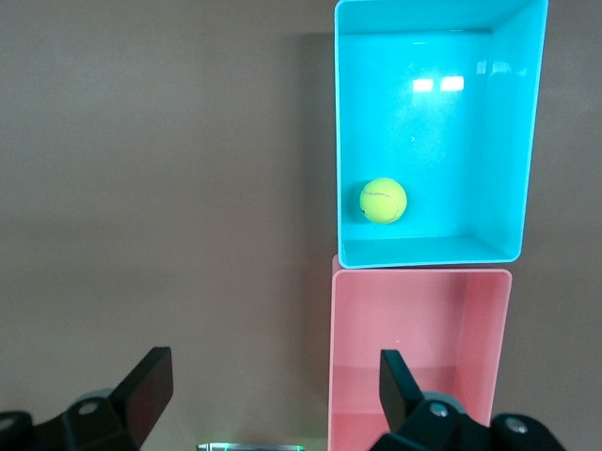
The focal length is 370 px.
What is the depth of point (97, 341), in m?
0.595
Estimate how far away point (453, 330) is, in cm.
60.4
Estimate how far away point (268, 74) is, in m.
0.513
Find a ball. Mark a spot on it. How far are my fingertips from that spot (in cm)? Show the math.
Where the fingertips would meet: pixel (279, 359), depth ≈ 16.4 cm
Ball: pixel (383, 200), depth ≈ 49.6 cm
Ahead = object depth − fingertip depth = 49.6 − 16.4 = 33.2 cm
Right of the fingertips ≈ 12.0 cm
Down from the fingertips ≈ -9.6 cm
Total distance = √(ahead² + right² + down²) = √(33.2² + 12.0² + (-9.6)²) = 36.6 cm
